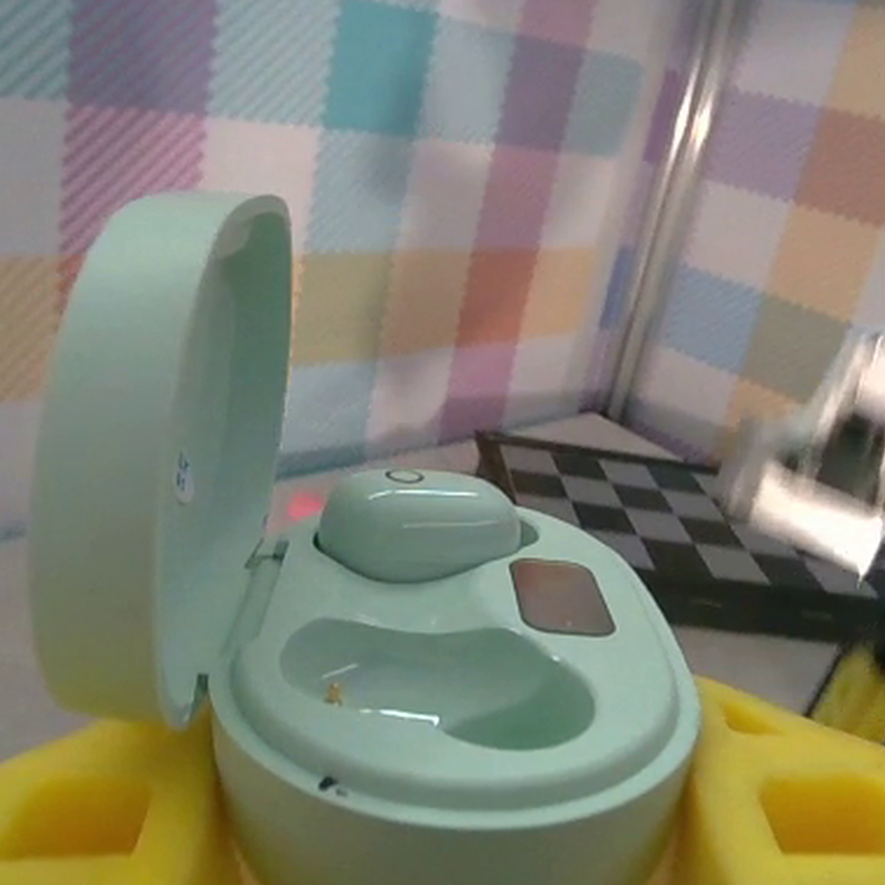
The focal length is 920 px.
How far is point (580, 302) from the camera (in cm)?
92.0
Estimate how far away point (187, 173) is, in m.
0.570
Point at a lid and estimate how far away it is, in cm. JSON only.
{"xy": [162, 421], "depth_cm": 5.3}
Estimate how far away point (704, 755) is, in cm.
6.7
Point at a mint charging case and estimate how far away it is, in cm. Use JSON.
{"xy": [451, 757], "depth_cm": 5.9}
